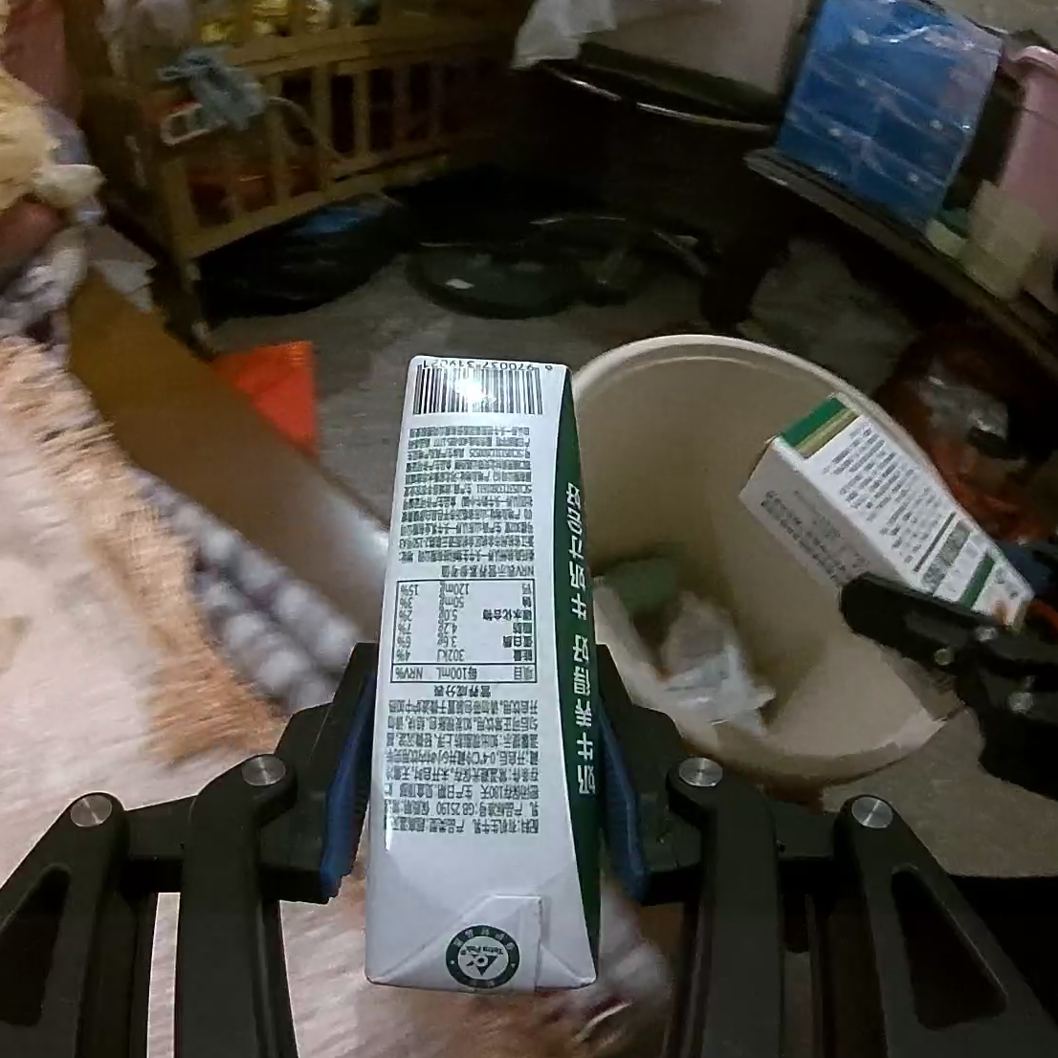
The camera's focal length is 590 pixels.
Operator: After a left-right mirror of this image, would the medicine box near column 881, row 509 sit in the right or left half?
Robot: left
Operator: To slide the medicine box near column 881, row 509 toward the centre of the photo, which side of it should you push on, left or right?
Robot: right
